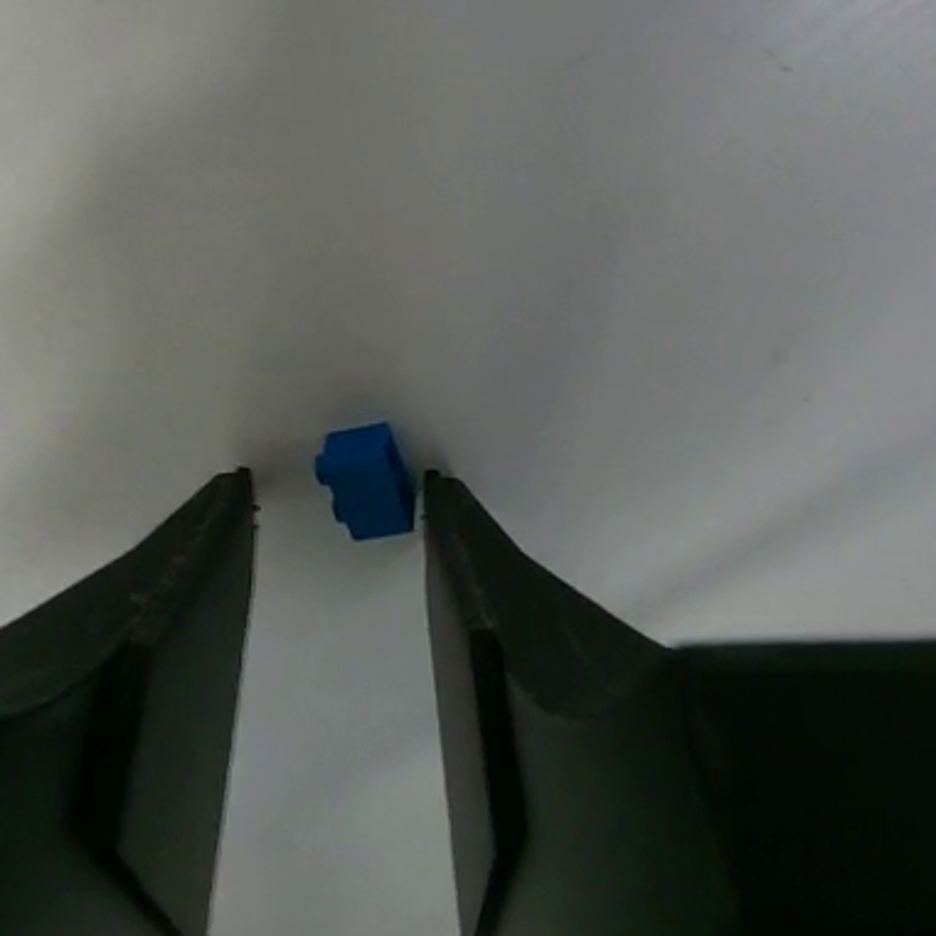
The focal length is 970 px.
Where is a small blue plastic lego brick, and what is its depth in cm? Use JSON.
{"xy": [360, 464], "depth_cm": 14.1}
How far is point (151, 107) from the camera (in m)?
0.12
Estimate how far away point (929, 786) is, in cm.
3.1
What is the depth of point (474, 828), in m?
0.08
